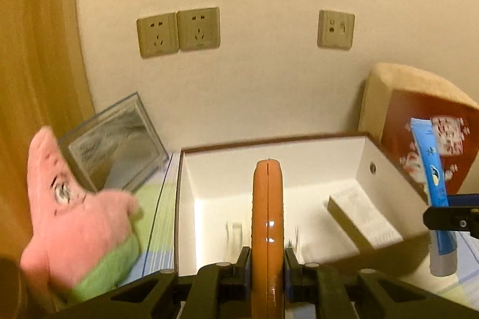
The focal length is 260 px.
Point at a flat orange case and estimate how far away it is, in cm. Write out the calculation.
Location: (268, 233)
Edges: (251, 241), (283, 241)
Apparent size = 283 - 251 = 32 px
Real size: about 1.7 cm
Distance from the camera = focal length * real size / apparent size = 260 * 1.7 / 32 = 13.8 cm
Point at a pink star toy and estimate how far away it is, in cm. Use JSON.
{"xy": [79, 220], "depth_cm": 25.3}
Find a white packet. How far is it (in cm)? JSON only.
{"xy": [365, 213], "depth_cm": 40.7}
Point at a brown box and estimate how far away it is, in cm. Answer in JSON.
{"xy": [365, 151], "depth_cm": 47.4}
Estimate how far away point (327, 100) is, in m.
0.594
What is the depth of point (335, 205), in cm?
43.1
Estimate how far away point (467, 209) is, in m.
0.140
